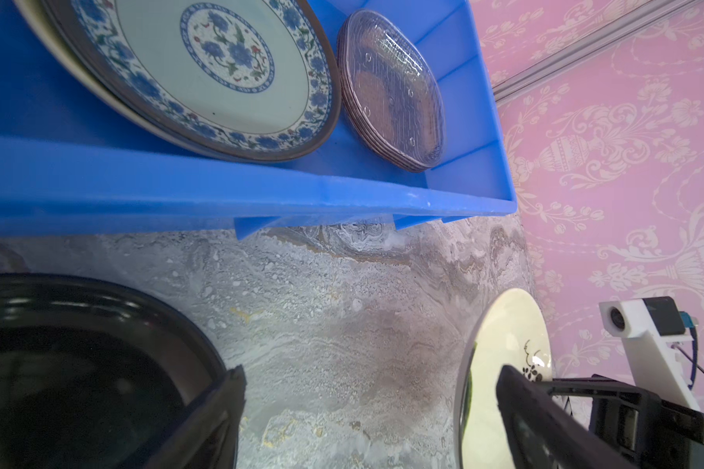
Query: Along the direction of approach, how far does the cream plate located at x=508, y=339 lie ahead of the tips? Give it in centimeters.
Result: It's 10.4 cm.
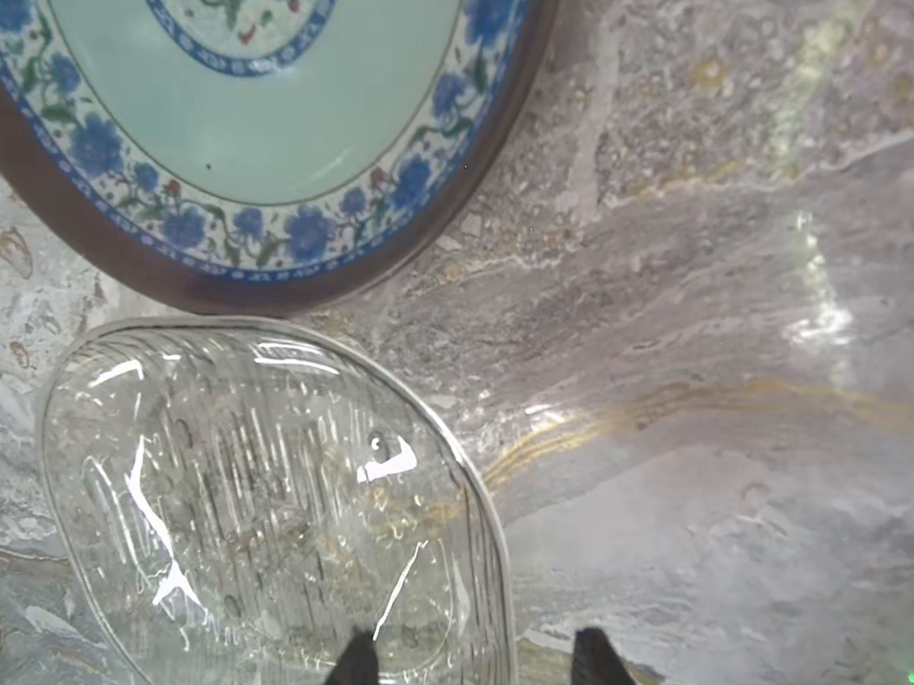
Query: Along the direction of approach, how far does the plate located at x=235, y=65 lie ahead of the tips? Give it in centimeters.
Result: It's 7.5 cm.
